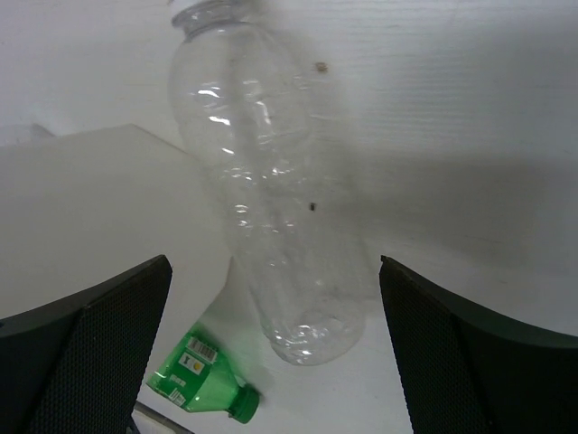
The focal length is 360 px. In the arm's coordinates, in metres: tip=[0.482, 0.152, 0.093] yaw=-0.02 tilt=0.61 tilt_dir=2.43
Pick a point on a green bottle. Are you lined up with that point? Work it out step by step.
Green bottle: at (195, 379)
Where the gripper would land if lowered vertically: (340, 194)
Gap right in the image ≈ -0.110 m
Gap up in the image ≈ -0.198 m
Image right, in the arm's axes = (cos(yaw), sin(yaw)) = (cos(-0.02), sin(-0.02)) = (1.000, -0.020)
Image up, in the arm's axes = (-sin(yaw), cos(yaw)) = (0.020, 1.000)
Move = gap right × image right + gap up × image up = -0.110 × (1.000, -0.020) + (-0.198) × (0.020, 1.000) = (-0.114, -0.196) m
New position = tip + move = (0.482, 0.152) + (-0.114, -0.196) = (0.368, -0.044) m
Length of the move = √((-0.114)² + (-0.196)²) = 0.227 m
Lined up (within 0.02 m)? 0.227 ≥ 0.02, so no
